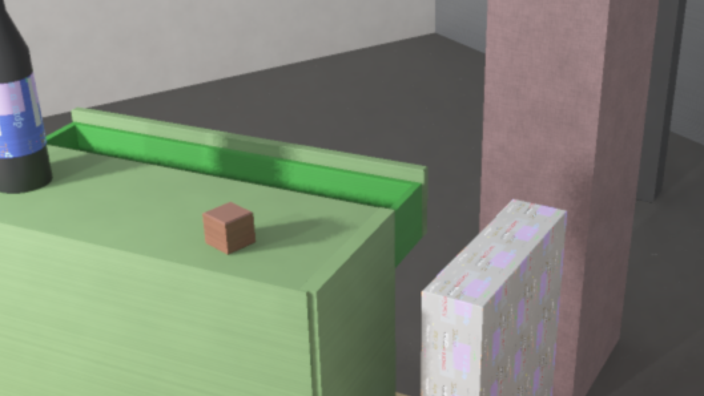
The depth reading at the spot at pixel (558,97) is 212 centimeters.
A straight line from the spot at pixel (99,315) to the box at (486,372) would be 37 centimeters long.
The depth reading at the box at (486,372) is 90 centimeters.
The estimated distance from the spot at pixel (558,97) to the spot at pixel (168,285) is 136 centimeters.
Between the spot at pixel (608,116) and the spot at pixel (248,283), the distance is 144 centimeters.
